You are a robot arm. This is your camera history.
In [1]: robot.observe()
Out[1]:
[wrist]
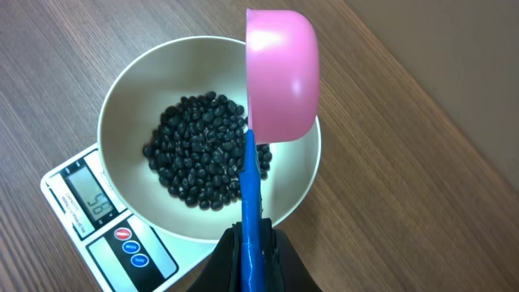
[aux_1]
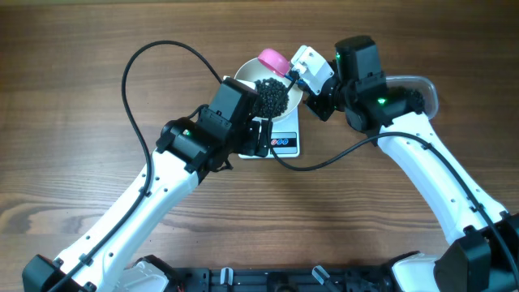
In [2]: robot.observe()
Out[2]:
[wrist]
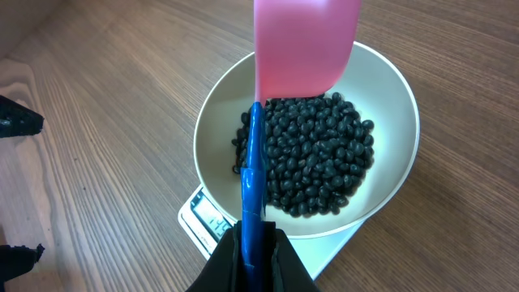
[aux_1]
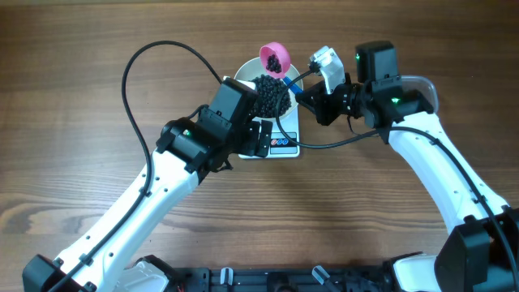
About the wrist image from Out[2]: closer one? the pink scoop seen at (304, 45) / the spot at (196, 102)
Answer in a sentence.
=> The pink scoop seen at (304, 45) is closest.
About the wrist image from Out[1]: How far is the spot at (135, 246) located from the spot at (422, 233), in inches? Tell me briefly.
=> Best guess: 12.9 in.
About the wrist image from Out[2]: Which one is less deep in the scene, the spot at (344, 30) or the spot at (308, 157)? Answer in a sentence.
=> It's the spot at (344, 30).
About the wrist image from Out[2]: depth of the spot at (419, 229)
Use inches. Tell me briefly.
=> Around 9.2 in.
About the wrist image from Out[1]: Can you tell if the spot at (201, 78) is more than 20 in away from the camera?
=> Nope.
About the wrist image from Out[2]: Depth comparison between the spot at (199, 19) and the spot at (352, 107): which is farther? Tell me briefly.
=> The spot at (199, 19).
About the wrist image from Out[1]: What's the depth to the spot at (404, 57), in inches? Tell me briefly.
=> Depth: 15.7 in.
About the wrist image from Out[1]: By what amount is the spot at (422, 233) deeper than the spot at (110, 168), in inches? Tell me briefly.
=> Looks like 5.6 in.
